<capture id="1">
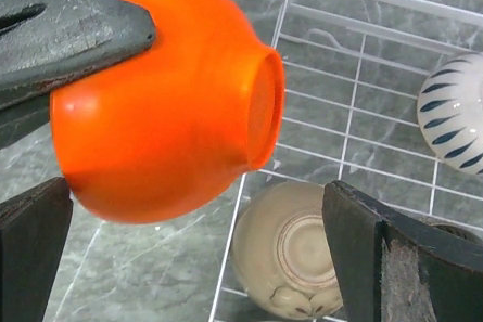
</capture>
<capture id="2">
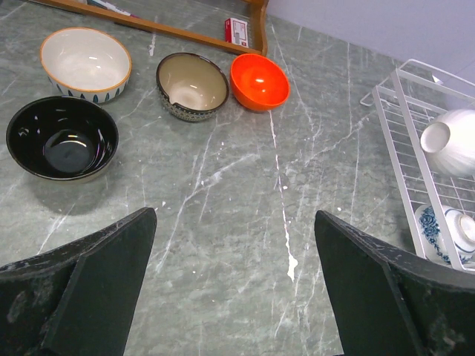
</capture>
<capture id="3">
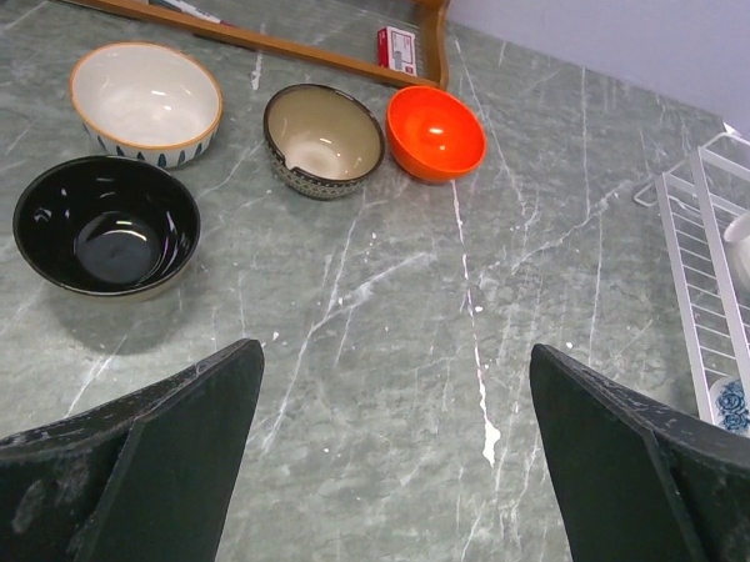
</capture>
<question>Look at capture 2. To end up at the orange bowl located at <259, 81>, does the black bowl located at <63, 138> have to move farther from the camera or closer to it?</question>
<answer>Farther.</answer>
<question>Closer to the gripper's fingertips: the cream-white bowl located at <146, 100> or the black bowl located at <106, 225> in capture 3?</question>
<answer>The black bowl.</answer>
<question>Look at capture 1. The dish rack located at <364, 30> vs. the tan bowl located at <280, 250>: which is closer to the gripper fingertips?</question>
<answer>The tan bowl.</answer>
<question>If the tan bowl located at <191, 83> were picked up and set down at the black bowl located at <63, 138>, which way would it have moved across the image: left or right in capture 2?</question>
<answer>Left.</answer>
